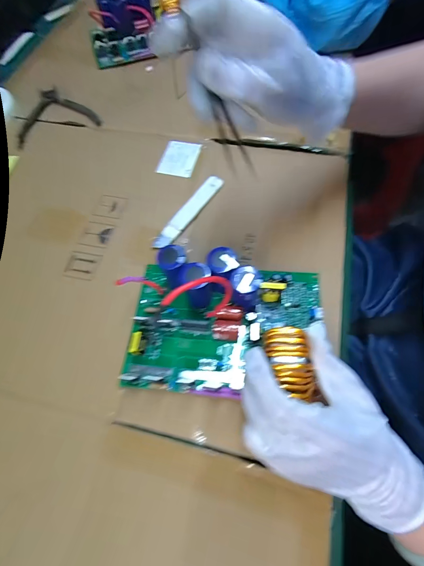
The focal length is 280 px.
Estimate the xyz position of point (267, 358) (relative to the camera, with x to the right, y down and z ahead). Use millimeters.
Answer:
(43, 59, 218)

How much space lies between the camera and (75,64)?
0.513 m

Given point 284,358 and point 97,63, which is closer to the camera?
point 284,358

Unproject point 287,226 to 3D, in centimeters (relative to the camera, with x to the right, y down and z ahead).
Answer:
(9.9, -7.4, 36.9)

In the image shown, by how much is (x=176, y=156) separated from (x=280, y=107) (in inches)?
9.15

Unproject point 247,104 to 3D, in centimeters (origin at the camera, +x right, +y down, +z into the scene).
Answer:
(2.6, -13.3, 21.0)

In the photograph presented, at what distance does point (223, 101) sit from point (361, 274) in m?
0.314

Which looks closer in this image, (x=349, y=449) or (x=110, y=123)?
(x=349, y=449)

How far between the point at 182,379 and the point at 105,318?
17.3 centimetres

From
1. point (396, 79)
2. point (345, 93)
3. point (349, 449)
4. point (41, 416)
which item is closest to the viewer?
point (349, 449)

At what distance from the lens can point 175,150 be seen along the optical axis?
42.1 cm

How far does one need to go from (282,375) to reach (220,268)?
0.361 ft

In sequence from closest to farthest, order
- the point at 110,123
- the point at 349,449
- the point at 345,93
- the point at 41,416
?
1. the point at 349,449
2. the point at 345,93
3. the point at 41,416
4. the point at 110,123

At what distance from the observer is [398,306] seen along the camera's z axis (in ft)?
1.224

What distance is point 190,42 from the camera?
0.600 ft

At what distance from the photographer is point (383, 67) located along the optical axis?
26.7 centimetres

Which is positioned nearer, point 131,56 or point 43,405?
point 43,405

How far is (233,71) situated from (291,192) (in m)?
0.288

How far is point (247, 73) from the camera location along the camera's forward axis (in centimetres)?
19.8

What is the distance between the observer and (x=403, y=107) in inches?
11.46

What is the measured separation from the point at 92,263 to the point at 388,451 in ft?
1.117

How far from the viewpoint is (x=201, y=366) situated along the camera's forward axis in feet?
0.917

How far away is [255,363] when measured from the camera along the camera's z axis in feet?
0.712
